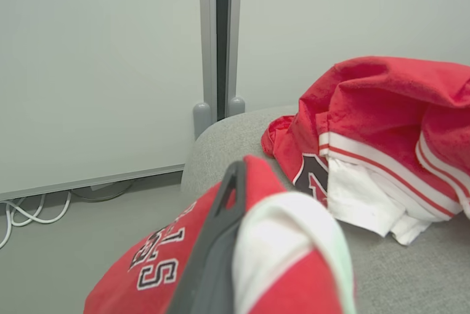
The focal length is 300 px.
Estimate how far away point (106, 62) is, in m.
0.547
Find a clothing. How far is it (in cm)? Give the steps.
Position in the image: (390, 147)
Opposite edges: (408, 243), (417, 59)
Span in the image = sqrt((417 - 408)^2 + (243 - 59)^2) = 184 px
Real span ≈ 13.1 cm
Distance from the camera = focal length * real span / span in the image = 300 * 13.1 / 184 = 21.4 cm
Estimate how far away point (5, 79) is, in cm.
50.8
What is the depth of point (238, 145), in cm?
34.8
